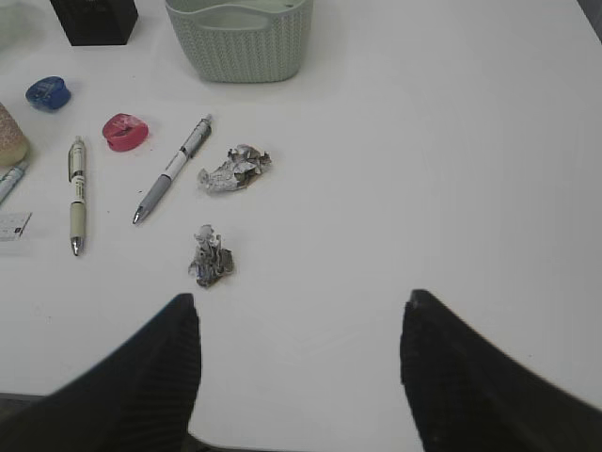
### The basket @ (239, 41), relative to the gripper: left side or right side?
Left.

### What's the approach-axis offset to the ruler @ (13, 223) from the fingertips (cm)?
26.4 cm.

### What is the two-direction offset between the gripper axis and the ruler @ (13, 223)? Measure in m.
0.239 m to the left; 0.104 m down.

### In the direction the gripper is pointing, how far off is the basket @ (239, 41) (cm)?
40.5 cm.

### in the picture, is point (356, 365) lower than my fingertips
Yes.

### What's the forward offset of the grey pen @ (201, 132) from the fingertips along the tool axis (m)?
0.367 m.

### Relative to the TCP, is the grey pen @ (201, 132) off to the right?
No.

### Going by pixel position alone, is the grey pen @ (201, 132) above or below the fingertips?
Above.

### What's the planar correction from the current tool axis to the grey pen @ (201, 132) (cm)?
9.3 cm to the left; 5.2 cm down.

